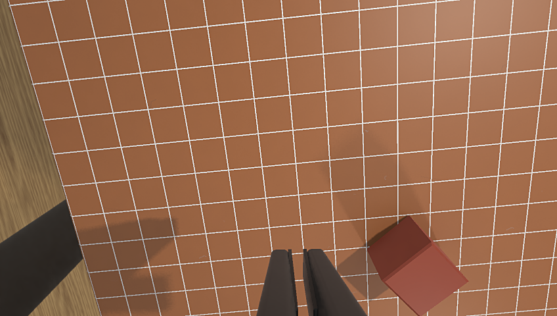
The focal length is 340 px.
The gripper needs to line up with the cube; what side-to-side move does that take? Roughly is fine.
Right: 6 centimetres.

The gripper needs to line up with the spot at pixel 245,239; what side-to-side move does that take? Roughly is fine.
Left: 2 centimetres.

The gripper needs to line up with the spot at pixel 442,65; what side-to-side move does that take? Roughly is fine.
Right: 8 centimetres.

